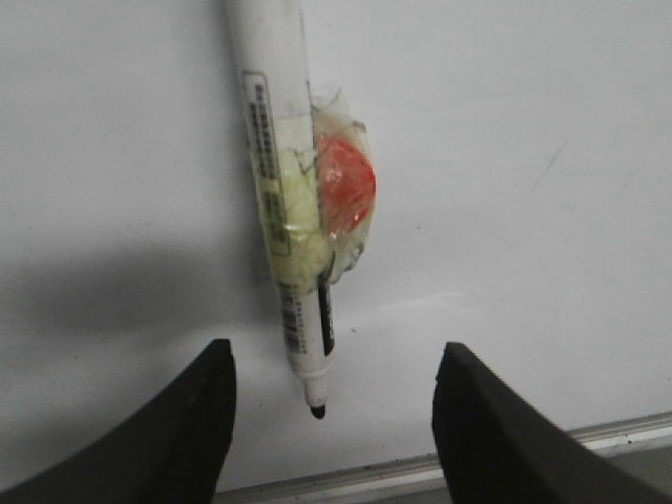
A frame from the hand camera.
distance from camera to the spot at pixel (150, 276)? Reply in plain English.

The depth of the spot at pixel (150, 276) is 154 mm.

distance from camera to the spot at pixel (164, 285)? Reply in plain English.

The depth of the spot at pixel (164, 285) is 156 mm.

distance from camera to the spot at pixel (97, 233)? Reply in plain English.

The depth of the spot at pixel (97, 233) is 144 mm.

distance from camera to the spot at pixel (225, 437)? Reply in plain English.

The depth of the spot at pixel (225, 437) is 105 mm.

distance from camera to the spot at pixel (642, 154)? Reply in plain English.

The depth of the spot at pixel (642, 154) is 152 mm.

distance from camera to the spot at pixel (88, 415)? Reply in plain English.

The depth of the spot at pixel (88, 415) is 178 mm.

